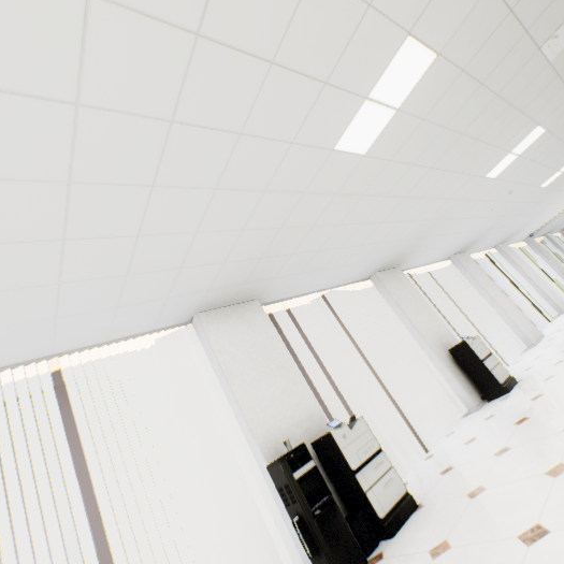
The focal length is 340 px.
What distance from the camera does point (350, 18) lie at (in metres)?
2.08

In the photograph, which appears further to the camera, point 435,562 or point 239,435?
point 239,435

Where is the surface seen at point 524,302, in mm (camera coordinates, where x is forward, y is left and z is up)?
(11887, -8527, -703)

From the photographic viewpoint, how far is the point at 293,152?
9.22ft

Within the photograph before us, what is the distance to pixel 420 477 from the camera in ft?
14.4

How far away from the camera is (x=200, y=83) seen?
195 cm

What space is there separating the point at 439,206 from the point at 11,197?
5718 mm

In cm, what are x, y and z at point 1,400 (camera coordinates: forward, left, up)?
(369, 292, -122)

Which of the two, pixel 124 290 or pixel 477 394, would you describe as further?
pixel 477 394

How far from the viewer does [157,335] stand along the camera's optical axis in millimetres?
4303

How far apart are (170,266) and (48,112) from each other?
171 centimetres

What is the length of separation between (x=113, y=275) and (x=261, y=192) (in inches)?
57.2

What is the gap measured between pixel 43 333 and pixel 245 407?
210 centimetres

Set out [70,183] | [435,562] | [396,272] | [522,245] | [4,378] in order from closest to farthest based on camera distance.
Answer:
[70,183] → [435,562] → [4,378] → [396,272] → [522,245]

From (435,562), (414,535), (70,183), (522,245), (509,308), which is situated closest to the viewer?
(70,183)

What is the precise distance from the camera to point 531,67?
358 cm

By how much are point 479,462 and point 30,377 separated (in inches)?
187

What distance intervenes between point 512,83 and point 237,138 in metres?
3.34

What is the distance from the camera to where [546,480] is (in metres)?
2.52

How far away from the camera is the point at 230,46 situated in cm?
186

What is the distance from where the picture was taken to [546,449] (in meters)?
2.98

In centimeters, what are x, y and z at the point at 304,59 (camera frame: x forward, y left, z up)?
(215, -15, 142)

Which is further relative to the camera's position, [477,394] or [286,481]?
[477,394]
